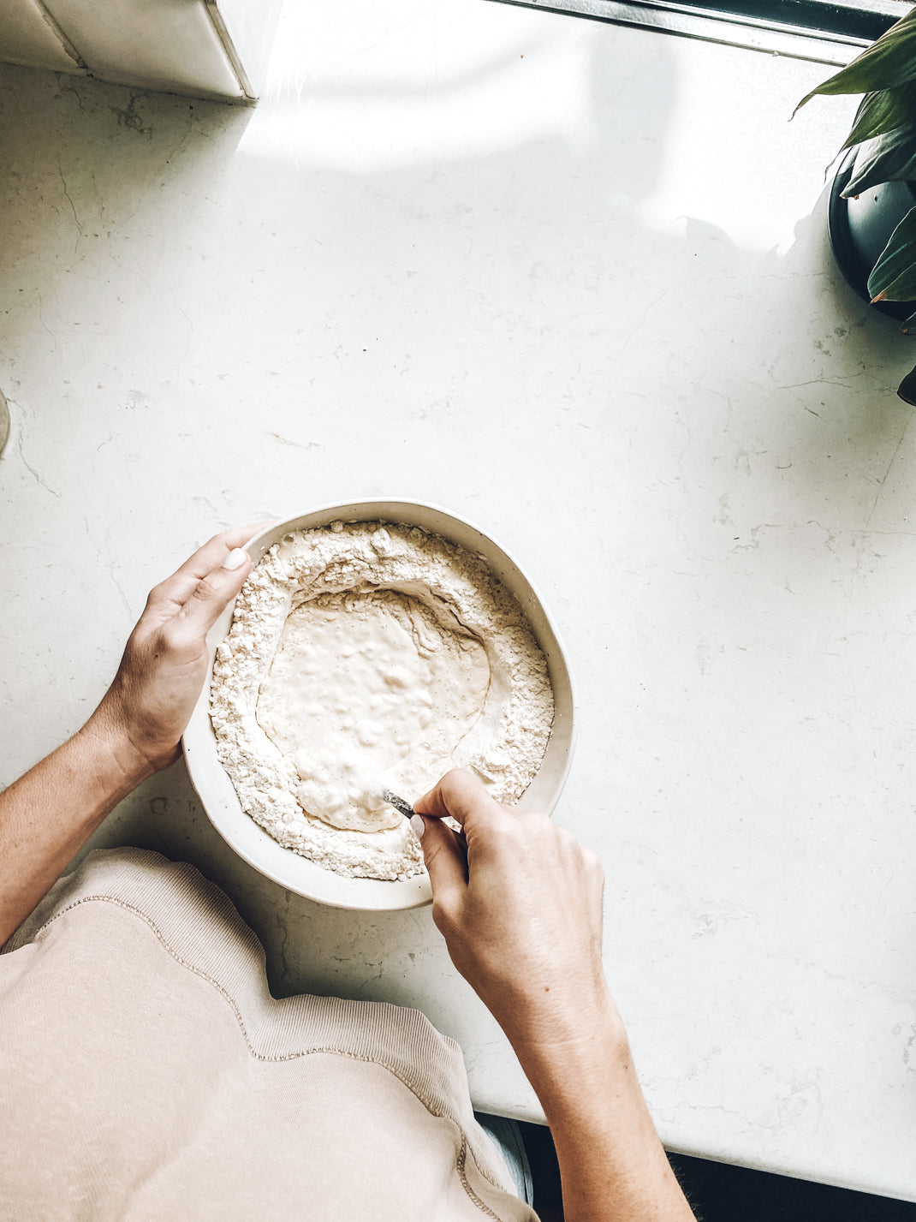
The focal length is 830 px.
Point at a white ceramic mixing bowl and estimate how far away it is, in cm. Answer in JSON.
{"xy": [297, 864], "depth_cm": 51.8}
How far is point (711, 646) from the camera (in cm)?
60.5
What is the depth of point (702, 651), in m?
0.604
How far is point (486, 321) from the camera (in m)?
0.603
